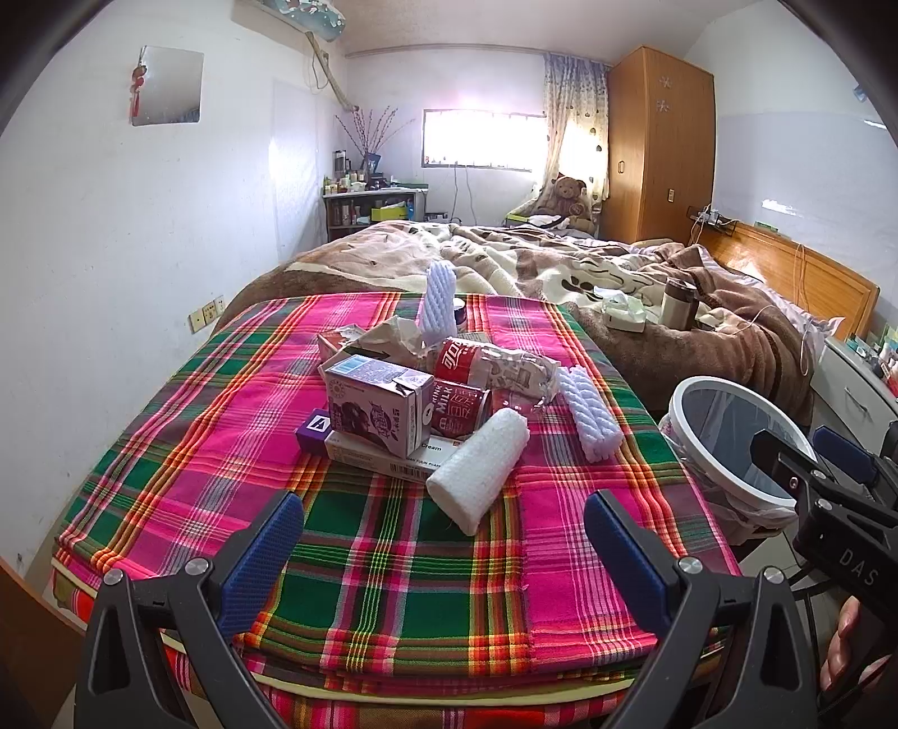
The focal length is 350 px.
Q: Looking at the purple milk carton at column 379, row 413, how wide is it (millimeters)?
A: About 76 mm, judging by the image.
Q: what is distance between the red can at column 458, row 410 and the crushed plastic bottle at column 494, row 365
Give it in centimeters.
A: The distance is about 6.8 cm.
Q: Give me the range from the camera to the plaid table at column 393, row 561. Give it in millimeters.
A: The camera is 188 mm from the plaid table at column 393, row 561.
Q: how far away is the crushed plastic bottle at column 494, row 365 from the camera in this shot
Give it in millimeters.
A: About 300 mm.
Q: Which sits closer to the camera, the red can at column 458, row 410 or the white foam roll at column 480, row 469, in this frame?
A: Going with the white foam roll.
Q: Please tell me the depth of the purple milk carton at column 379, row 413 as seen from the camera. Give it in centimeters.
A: Roughly 22.2 cm.
